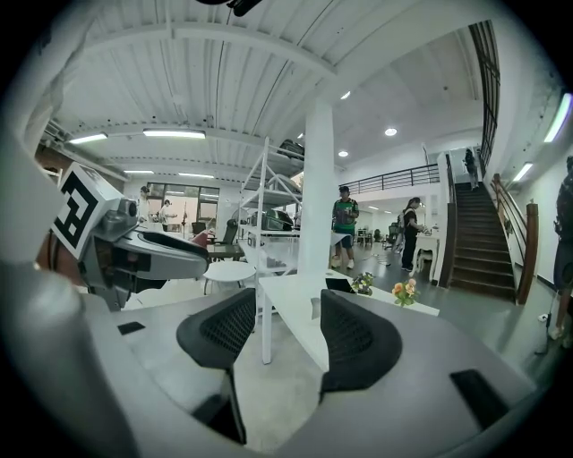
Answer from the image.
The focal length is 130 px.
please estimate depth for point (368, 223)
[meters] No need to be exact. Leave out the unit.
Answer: 5.7
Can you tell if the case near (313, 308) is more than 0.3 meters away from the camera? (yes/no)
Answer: yes
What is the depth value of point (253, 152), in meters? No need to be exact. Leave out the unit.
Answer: 3.3
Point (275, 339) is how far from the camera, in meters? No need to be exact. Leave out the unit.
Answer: 1.0
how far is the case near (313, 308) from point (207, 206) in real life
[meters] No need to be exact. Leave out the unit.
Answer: 5.5
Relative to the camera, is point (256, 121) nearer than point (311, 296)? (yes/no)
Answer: no
